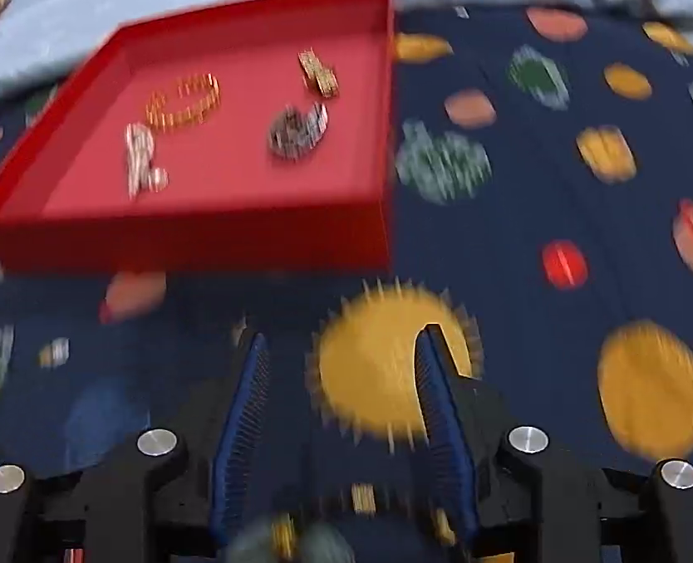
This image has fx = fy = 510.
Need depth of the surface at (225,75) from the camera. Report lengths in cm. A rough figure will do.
approximately 38 centimeters
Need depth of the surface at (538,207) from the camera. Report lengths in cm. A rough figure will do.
approximately 25 centimeters
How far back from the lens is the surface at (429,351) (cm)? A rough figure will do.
approximately 11 centimeters
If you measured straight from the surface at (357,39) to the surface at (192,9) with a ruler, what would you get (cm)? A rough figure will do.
approximately 14 centimeters
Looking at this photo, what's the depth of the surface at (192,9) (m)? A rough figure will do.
approximately 0.37 meters
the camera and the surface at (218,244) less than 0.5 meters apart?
yes
